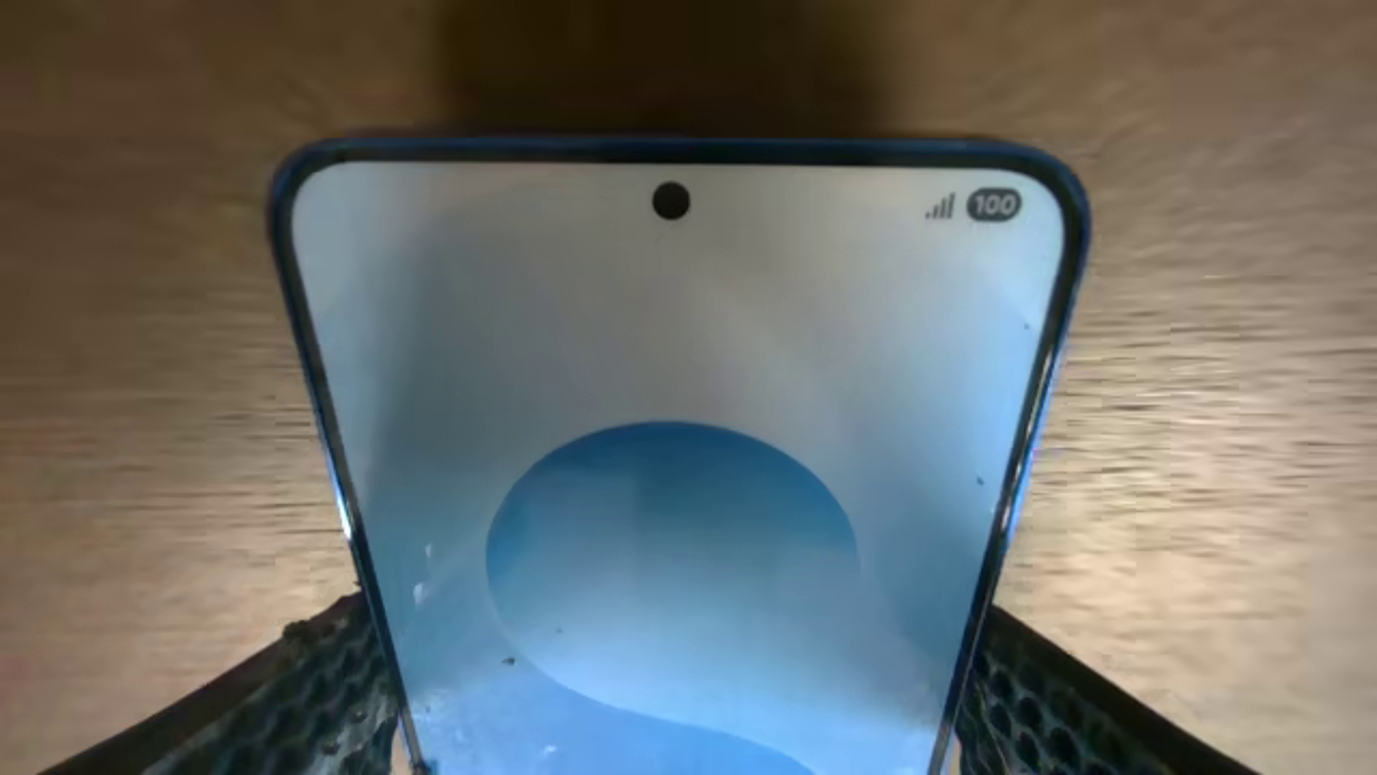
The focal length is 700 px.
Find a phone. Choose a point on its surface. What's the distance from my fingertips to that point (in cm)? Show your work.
Where the fingertips would meet: at (682, 636), depth ~ 9.5 cm
Phone: at (680, 354), depth ~ 6.9 cm
Forward = object depth - fingertip depth = 6.9 - 9.5 = -2.6 cm
Right of the fingertips ~ 0.0 cm
Down from the fingertips ~ -3.7 cm
Distance = sqrt(forward**2 + right**2 + down**2) = sqrt((-2.6)**2 + 0.0**2 + (-3.7)**2) = 4.5 cm
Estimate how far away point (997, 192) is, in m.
0.060
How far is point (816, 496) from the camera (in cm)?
7.7
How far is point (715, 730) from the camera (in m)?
0.094
